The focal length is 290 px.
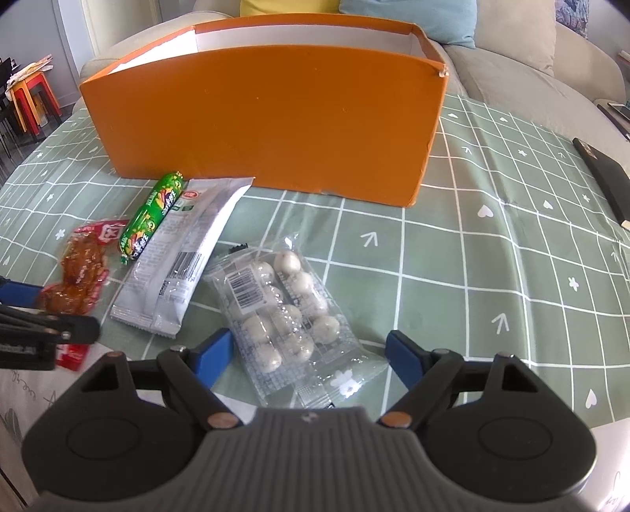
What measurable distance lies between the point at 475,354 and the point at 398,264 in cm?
7.8

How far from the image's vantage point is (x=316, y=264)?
0.19 m

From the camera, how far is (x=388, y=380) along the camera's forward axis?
5.49 inches

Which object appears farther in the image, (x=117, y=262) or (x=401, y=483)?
(x=117, y=262)

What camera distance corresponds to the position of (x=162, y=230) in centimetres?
19.8

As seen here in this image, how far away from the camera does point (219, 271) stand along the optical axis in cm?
17.7

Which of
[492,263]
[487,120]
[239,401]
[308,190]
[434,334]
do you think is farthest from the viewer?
[487,120]

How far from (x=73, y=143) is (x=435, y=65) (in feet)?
1.67

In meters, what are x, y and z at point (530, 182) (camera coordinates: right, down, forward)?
(0.240, -0.091, 0.248)

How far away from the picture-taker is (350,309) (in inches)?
6.77

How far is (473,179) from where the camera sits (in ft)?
0.78

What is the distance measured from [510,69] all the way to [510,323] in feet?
2.52

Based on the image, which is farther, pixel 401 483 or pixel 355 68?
pixel 355 68

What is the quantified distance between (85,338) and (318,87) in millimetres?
214

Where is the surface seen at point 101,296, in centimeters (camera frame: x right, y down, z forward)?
(-15.6, 2.3, 17.9)

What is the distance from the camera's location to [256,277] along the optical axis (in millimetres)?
157

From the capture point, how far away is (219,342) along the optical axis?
0.12 m

